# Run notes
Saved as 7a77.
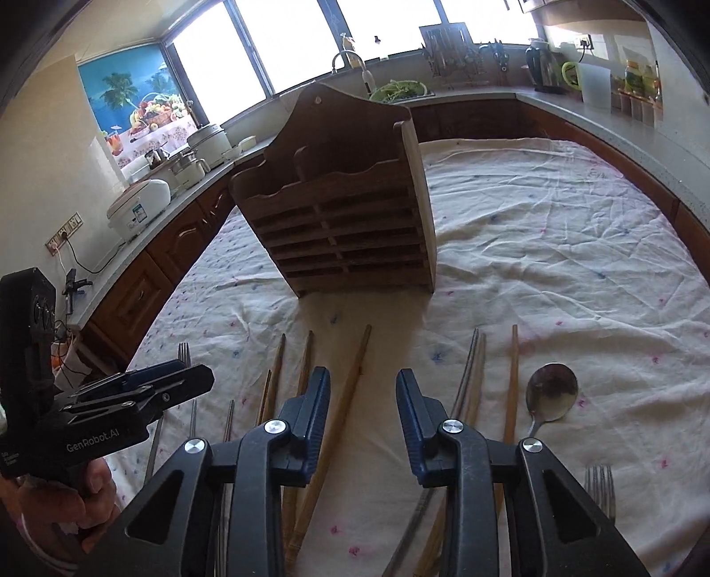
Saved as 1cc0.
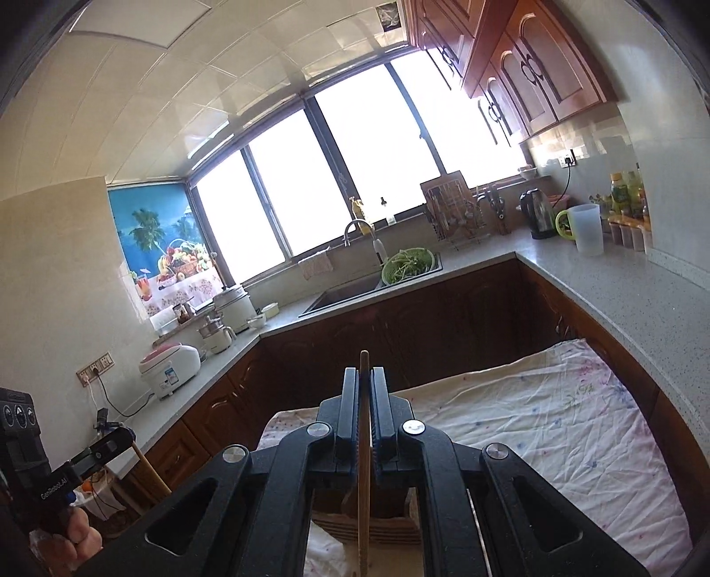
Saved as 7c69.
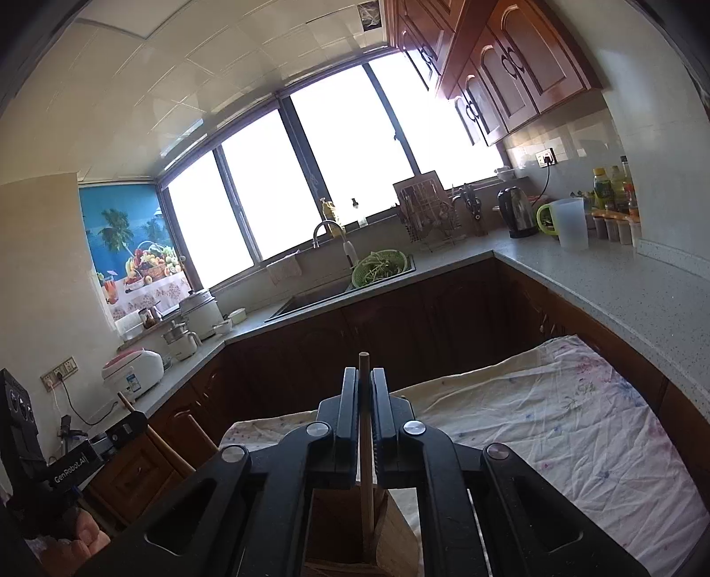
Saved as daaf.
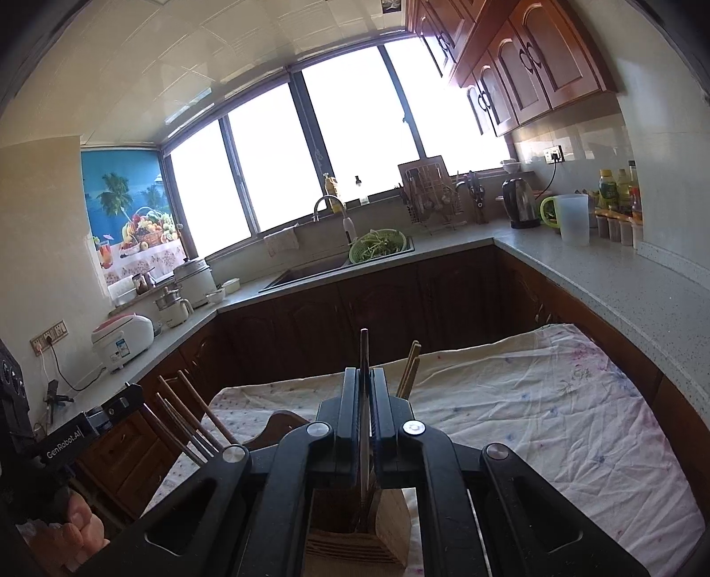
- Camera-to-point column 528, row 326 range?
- roughly 82.6 centimeters
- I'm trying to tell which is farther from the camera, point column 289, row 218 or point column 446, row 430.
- point column 289, row 218
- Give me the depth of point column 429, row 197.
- roughly 133.9 centimeters
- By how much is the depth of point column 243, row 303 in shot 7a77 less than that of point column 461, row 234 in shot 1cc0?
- 114.9 centimeters
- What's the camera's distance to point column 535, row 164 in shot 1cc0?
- roughly 141.2 centimeters
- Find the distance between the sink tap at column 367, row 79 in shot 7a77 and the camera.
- roughly 112.1 centimeters
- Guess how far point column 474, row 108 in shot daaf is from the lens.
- roughly 122.5 centimeters
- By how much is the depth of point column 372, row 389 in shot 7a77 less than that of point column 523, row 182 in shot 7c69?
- 123.2 centimeters
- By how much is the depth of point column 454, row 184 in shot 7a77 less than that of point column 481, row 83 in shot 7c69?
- 49.6 centimeters
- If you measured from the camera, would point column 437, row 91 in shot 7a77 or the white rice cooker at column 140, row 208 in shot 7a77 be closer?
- the white rice cooker at column 140, row 208 in shot 7a77
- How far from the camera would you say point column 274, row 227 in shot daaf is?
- roughly 187.1 centimeters
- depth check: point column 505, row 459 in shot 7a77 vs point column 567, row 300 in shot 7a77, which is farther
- point column 567, row 300 in shot 7a77
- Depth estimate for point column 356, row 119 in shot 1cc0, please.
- roughly 162.7 centimeters
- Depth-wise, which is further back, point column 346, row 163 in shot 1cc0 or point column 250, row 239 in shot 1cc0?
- point column 250, row 239 in shot 1cc0
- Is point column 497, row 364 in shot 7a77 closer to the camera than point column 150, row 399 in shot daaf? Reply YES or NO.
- YES
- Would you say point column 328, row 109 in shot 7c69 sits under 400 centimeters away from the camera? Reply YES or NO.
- YES
